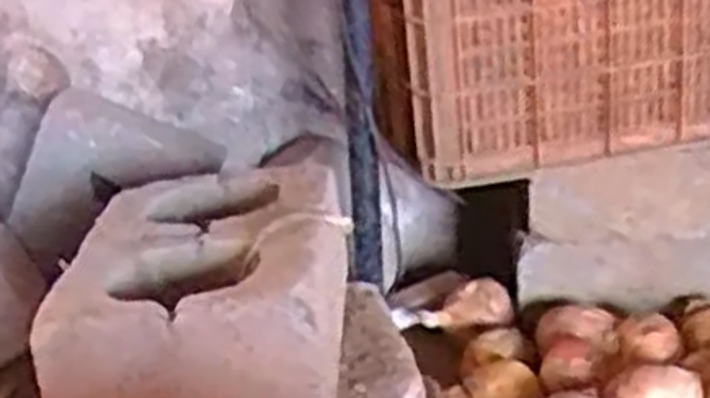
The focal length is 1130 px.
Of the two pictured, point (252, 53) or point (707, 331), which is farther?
point (252, 53)

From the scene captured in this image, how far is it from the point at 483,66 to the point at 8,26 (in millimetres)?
650

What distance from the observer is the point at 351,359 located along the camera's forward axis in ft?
3.301

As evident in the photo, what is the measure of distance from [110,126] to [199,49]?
17.6 centimetres

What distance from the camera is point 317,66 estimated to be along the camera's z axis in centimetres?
164.3

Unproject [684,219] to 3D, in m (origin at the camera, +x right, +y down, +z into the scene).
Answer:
(0.402, 0.026, 1.419)

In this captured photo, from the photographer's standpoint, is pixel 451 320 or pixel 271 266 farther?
pixel 451 320

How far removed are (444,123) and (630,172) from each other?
255 millimetres

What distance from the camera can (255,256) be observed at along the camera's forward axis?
3.180 ft

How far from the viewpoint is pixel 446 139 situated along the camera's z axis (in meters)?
1.311

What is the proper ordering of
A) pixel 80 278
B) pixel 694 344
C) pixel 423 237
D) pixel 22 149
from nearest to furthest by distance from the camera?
pixel 80 278
pixel 694 344
pixel 22 149
pixel 423 237

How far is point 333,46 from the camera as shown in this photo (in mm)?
1639

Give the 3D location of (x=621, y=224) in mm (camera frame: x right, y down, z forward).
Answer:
(329, 32, 1434)

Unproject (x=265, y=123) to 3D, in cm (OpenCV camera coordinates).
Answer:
(-13.3, -11.3, 168.1)

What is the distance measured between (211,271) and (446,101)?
16.51 inches

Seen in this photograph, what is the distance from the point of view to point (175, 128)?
156.0 centimetres

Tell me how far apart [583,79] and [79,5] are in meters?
0.683

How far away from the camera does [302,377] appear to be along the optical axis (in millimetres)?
871

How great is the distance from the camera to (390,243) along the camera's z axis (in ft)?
5.178

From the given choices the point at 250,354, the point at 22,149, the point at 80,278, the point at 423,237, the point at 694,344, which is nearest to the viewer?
the point at 250,354

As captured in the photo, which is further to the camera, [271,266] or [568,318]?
[568,318]

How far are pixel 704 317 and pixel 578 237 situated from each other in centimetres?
17.6

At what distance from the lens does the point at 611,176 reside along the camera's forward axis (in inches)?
54.93
